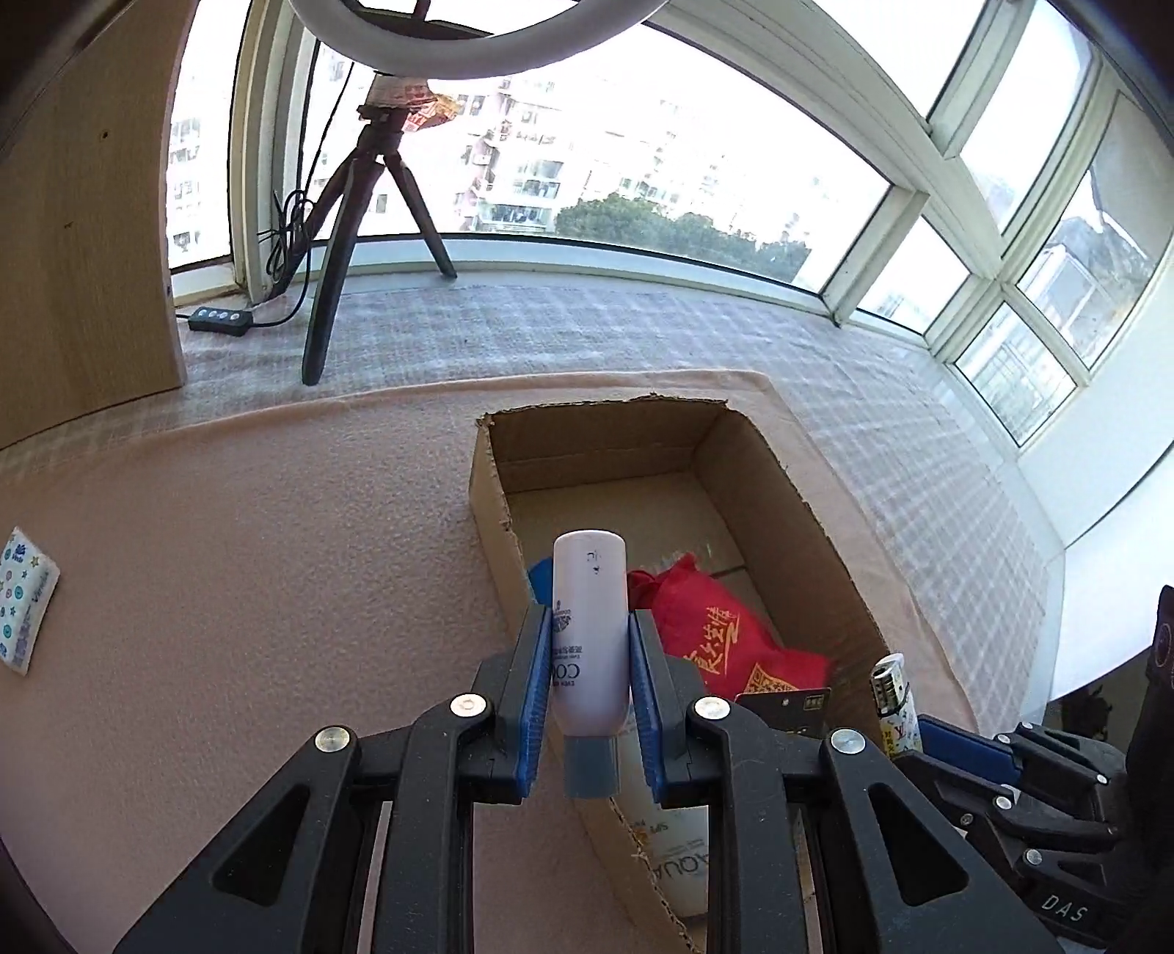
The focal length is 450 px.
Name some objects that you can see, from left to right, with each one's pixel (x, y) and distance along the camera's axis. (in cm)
1. black tripod: [353, 183]; 21.3 cm
2. blue plastic object: [540, 574]; 20.9 cm
3. white bottle: [590, 660]; 10.4 cm
4. cardboard box: [672, 477]; 30.6 cm
5. white bottle: [675, 842]; 13.1 cm
6. red fabric pouch: [696, 618]; 19.6 cm
7. black card: [800, 712]; 16.4 cm

